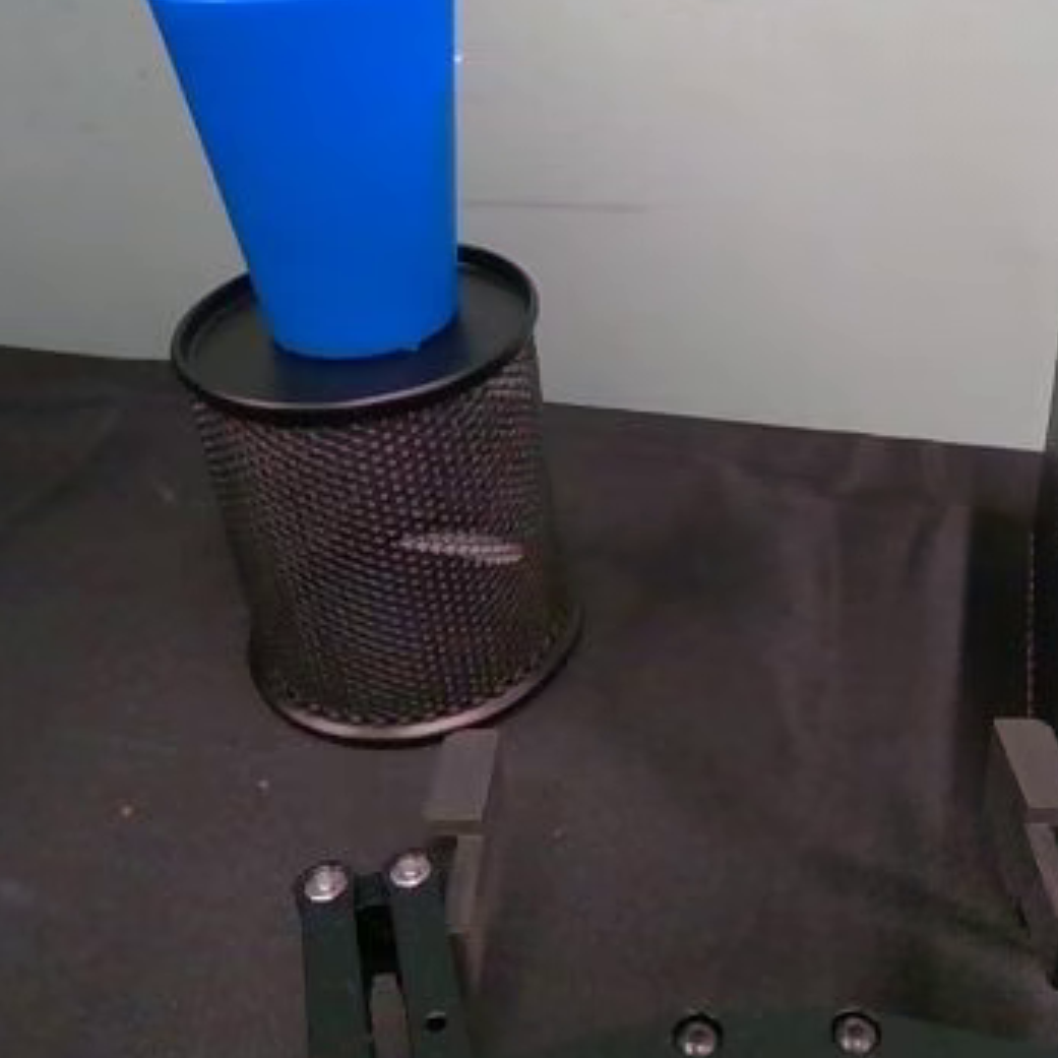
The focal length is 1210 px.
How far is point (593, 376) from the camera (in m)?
0.797
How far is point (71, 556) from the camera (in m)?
0.362
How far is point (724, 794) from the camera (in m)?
0.277
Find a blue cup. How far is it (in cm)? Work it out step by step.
Position in the image: (309, 47)
Edges: (204, 150), (451, 148)
Apparent size = sqrt((451 - 204)^2 + (150 - 148)^2) = 247 px
Physical size ≈ 5.0 cm
Depth = focal length * physical size / apparent size = 1210 * 5.0 / 247 = 24.5 cm
